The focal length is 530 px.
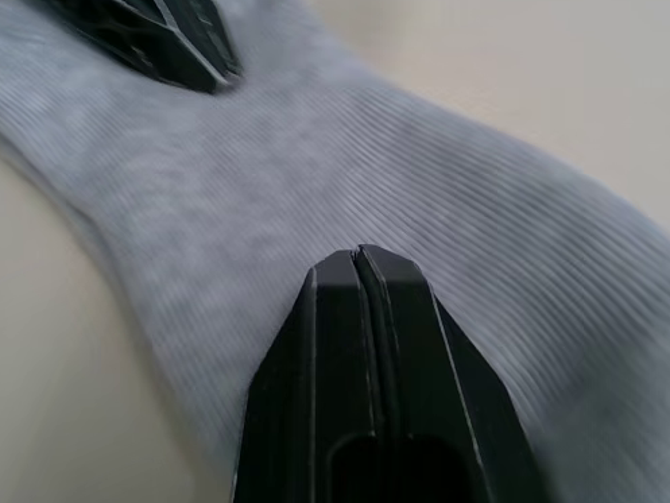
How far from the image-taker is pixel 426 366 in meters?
0.064

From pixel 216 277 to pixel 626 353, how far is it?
0.067 m

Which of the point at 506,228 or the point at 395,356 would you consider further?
the point at 506,228

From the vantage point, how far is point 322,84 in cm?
12.6

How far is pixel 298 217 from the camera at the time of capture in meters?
0.105

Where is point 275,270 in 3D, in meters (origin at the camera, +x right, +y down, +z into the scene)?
(-0.011, 0.003, 0.099)

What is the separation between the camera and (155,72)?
133 mm

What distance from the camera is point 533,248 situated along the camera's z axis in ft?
0.300

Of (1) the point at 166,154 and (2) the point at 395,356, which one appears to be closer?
(2) the point at 395,356

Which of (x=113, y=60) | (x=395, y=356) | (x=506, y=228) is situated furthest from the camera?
(x=113, y=60)

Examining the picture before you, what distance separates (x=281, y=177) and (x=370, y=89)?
3.1cm

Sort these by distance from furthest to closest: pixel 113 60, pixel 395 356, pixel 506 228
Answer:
1. pixel 113 60
2. pixel 506 228
3. pixel 395 356

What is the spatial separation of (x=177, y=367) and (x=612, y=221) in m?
0.075

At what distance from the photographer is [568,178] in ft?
0.306

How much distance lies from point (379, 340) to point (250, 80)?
0.089 metres

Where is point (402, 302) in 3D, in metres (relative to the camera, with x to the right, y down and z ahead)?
(0.009, 0.007, 0.072)

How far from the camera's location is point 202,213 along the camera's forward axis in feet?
0.343

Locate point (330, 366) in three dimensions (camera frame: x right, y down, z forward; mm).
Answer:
(0, 13, 63)

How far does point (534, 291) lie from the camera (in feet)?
0.291

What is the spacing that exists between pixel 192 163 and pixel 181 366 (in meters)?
0.046

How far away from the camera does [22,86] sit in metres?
0.123

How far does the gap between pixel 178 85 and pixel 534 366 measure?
10.5 centimetres

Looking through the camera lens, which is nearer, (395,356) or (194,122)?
(395,356)
